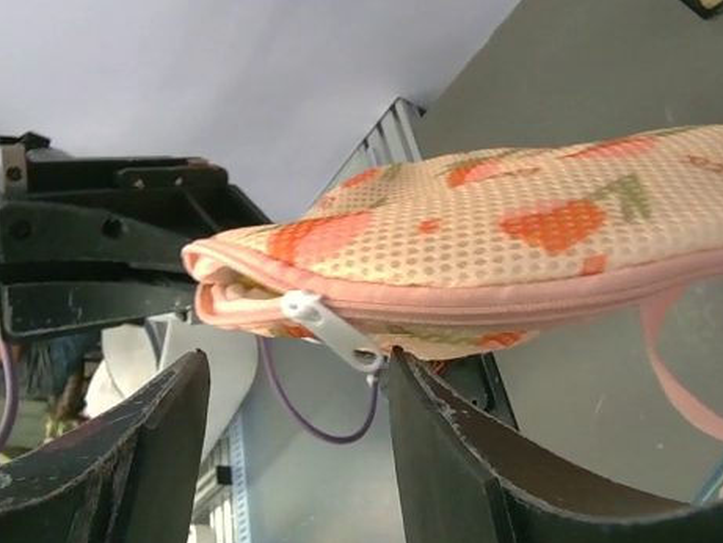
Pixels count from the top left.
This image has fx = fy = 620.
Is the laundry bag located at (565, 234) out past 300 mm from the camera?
No

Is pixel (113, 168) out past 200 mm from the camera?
Yes

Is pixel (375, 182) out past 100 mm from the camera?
Yes

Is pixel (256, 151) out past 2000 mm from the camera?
No

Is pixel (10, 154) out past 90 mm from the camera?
Yes

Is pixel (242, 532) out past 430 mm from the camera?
Yes

